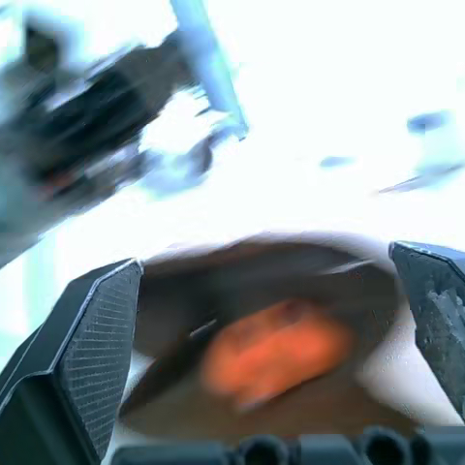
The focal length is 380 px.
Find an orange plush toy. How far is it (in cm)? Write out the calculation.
Location: (285, 344)
Edges: (255, 313), (291, 387)
Span in the image = sqrt((291 - 255)^2 + (387 - 313)^2) = 82 px
Real span ≈ 6.2 cm
Distance = focal length * real span / span in the image = 380 * 6.2 / 82 = 28.7 cm
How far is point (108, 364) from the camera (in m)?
0.08
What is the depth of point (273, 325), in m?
0.29
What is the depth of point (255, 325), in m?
0.29
